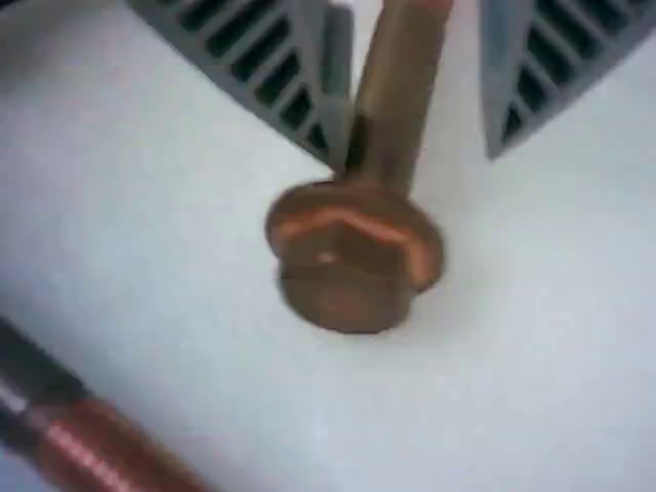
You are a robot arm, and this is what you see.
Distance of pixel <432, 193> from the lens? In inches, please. 5.6 inches
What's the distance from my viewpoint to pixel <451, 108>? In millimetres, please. 132 millimetres
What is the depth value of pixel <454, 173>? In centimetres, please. 13.9 centimetres
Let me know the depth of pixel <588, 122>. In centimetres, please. 13.5 centimetres
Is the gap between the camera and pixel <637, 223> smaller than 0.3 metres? Yes
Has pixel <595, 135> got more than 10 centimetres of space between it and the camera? Yes
